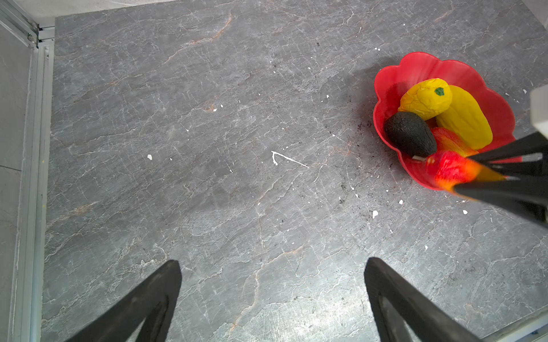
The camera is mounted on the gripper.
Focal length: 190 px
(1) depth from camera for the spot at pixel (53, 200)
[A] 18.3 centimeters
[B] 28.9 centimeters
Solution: B
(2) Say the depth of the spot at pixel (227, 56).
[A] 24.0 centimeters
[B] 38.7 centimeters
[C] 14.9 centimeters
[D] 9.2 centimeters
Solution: B
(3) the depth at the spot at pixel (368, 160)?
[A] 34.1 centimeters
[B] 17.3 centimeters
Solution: A
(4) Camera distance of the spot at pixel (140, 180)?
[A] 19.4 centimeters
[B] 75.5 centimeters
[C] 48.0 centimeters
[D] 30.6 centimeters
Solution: D
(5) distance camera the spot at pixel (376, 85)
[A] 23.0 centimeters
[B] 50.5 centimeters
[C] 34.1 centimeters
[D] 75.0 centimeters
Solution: C
